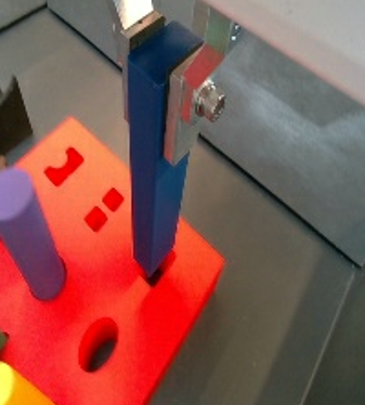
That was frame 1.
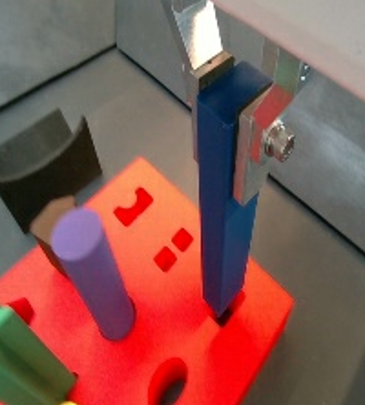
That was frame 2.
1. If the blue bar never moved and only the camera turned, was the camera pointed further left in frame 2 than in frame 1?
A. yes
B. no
A. yes
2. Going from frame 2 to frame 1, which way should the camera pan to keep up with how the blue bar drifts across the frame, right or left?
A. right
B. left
B. left
